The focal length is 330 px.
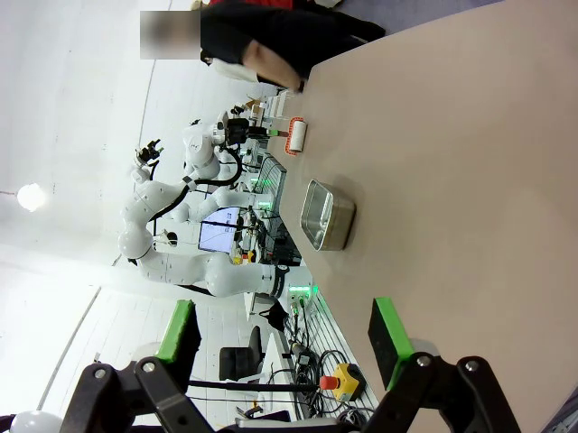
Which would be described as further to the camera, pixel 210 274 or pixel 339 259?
pixel 210 274

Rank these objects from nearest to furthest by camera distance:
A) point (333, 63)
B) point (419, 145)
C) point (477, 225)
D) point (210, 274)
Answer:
1. point (477, 225)
2. point (419, 145)
3. point (333, 63)
4. point (210, 274)

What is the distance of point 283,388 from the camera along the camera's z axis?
0.88m

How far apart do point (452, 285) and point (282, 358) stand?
3.694 ft

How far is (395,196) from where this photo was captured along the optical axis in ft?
1.70

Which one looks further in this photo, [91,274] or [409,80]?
[91,274]

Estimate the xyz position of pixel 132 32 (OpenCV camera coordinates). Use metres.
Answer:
(-1.840, -2.233, 3.050)

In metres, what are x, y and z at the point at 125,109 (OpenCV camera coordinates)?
(-1.920, -1.331, 3.346)

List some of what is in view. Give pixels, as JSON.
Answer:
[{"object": "pan", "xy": [327, 215]}]

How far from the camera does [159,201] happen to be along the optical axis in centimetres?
106.0

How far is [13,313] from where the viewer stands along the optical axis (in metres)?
2.45

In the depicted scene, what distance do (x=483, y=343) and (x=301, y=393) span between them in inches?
36.40

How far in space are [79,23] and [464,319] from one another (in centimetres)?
447.8

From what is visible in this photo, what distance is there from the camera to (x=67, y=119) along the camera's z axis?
3.17 metres

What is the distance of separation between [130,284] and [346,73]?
383.1cm

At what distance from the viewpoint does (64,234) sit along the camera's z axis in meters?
3.58

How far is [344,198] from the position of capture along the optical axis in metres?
0.65

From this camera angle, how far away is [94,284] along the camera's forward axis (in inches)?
136.90
